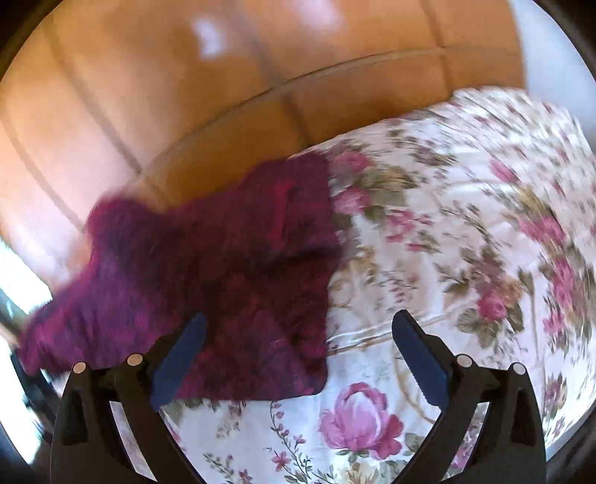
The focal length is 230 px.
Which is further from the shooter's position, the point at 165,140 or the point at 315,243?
the point at 165,140

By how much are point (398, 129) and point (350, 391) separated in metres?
0.41

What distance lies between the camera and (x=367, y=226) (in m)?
0.26

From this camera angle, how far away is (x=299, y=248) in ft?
0.76

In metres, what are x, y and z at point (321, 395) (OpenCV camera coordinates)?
(0.017, 0.112, 0.150)

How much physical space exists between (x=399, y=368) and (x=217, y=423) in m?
0.16

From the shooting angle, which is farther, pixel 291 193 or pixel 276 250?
pixel 291 193

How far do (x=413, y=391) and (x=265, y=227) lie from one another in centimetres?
21.9

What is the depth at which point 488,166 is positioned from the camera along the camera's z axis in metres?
0.22

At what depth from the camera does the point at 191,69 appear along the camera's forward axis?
0.995 feet

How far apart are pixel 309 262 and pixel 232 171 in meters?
0.36

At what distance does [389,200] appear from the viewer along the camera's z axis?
0.882 feet

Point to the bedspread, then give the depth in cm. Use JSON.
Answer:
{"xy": [466, 223], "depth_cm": 19.6}

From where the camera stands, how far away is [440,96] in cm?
38.4

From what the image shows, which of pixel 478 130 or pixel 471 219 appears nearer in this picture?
pixel 471 219

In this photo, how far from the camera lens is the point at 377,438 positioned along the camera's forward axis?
0.373 feet

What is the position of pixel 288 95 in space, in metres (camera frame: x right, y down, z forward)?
(-0.021, -0.303, 0.384)

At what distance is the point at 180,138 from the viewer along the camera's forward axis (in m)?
0.41
